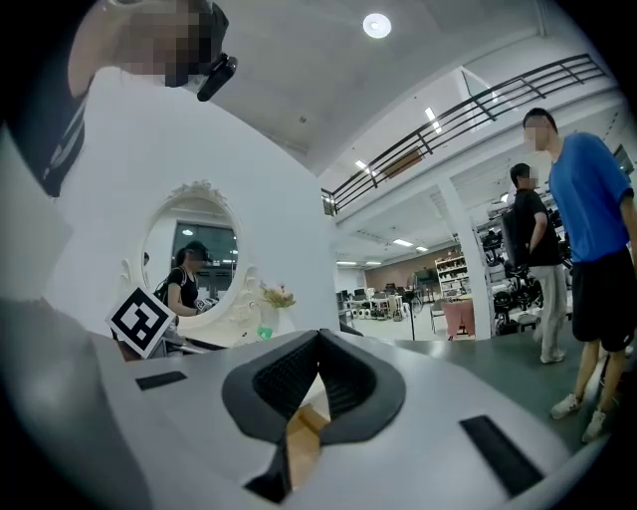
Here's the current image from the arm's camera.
- the depth at the point at (229, 232), in m? Tell me briefly.
- Somewhere near 0.74 meters.
- the depth at the point at (404, 174), in m? Tell me briefly.
- Somewhere near 2.17 meters.
- the depth at the point at (386, 213), in m? Tell me briefly.
- Somewhere near 2.84 meters.
